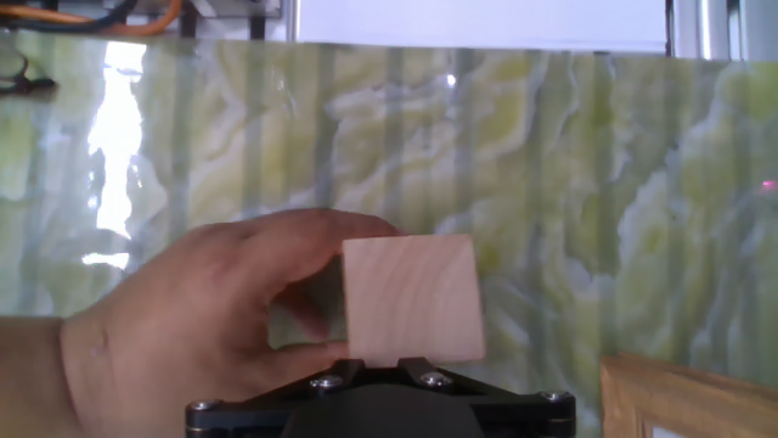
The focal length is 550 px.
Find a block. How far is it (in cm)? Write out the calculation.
Location: (409, 273)
Edge pixels: (346, 305), (479, 296)
Apparent size = √((479 - 346)² + (305 - 296)²) = 133 px
Physical size ≈ 4.7 cm
Depth = focal length · physical size / apparent size = 550 · 4.7 / 133 = 19.4 cm
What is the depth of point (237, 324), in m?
0.19
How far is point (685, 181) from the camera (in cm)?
31.3
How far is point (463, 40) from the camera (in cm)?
31.8
